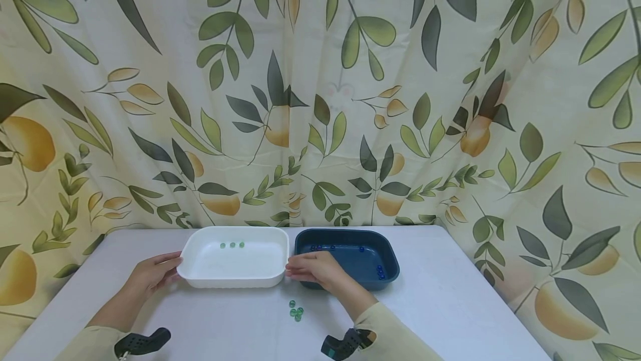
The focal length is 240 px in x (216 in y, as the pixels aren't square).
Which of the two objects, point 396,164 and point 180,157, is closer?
point 180,157

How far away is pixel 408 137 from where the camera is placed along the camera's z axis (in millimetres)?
588

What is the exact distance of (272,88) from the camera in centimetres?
49.5

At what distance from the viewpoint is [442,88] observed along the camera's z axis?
1.707 ft

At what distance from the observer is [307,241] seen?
65.8 cm

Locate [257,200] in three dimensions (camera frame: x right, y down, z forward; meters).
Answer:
(-0.143, 0.059, 0.645)

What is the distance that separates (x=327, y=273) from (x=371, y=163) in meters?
0.31

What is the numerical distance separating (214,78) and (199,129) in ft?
0.39

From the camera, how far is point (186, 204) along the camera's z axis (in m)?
0.67

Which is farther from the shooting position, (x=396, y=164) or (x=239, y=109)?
(x=396, y=164)

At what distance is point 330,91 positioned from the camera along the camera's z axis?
1.656 feet

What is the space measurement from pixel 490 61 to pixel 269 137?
51.6 cm

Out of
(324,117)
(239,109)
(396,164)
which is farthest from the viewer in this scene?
(396,164)

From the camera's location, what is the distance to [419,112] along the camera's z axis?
55.5 centimetres

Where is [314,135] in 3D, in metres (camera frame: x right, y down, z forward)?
(0.009, -0.119, 0.561)

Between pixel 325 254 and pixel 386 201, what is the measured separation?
0.979 feet

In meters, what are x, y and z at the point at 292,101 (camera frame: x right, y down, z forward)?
(-0.035, -0.177, 0.484)

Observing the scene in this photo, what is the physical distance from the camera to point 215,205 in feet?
2.12

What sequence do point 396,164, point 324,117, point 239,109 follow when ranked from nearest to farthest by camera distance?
point 239,109, point 324,117, point 396,164

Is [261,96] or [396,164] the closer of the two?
[261,96]

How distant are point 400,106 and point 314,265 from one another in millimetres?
423

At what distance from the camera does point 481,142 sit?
23.97 inches

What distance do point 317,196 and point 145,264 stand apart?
0.42 meters
